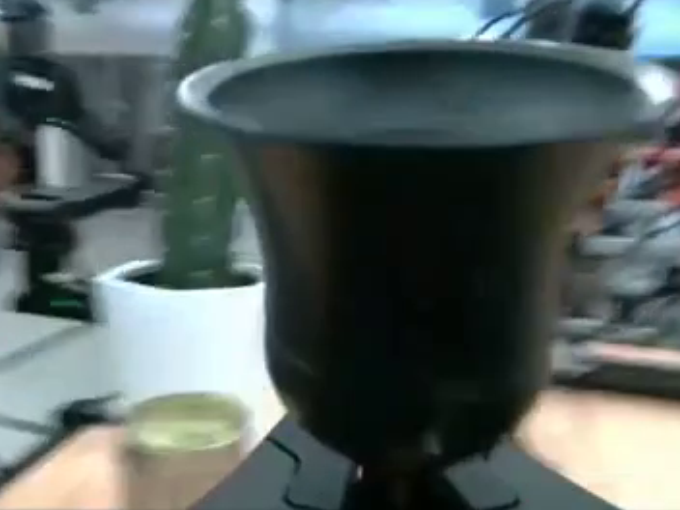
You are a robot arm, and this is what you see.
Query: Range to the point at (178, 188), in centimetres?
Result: 46.8 centimetres
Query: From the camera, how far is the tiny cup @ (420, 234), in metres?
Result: 0.059 metres
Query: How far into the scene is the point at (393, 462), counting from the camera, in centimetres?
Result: 6.8 centimetres
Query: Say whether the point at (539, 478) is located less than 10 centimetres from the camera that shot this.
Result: Yep
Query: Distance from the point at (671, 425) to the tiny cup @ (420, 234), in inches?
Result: 28.6 inches
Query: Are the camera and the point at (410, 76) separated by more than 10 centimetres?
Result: Nope
